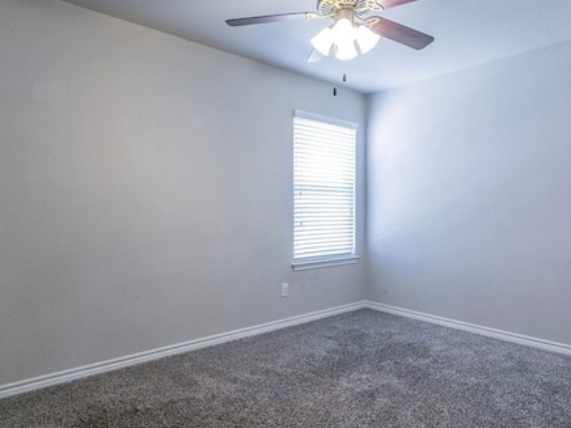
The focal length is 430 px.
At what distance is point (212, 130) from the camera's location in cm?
349

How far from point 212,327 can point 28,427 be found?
1460 mm

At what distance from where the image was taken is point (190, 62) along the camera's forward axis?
3.36 metres

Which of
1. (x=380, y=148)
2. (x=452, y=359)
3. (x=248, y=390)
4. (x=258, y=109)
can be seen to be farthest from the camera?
(x=380, y=148)

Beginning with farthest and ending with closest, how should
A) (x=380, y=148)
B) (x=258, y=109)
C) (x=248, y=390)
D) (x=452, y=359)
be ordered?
1. (x=380, y=148)
2. (x=258, y=109)
3. (x=452, y=359)
4. (x=248, y=390)

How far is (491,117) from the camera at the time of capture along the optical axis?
141 inches

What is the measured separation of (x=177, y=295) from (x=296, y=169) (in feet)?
5.16

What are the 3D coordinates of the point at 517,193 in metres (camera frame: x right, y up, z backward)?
(1.90, 0.17, -3.43)

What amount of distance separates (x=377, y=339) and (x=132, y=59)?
2.84 metres

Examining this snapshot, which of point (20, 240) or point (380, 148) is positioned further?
point (380, 148)

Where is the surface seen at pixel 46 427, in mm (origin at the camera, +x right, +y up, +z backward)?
(-1188, -1066, -2228)

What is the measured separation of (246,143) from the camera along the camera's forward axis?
12.1ft

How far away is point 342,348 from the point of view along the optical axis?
333 centimetres

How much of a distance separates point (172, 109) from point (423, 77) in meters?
2.35

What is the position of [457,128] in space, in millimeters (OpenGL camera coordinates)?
(1569, 774, -3845)

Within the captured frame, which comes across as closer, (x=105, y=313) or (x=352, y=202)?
(x=105, y=313)

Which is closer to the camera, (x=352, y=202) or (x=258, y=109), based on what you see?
(x=258, y=109)

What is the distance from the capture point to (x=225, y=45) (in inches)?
133

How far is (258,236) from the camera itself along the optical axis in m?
3.78

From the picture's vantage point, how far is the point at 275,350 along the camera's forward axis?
3.32 metres

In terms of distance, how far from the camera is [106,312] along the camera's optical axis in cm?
299

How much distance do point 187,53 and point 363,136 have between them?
2.10 metres

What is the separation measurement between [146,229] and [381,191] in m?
2.46
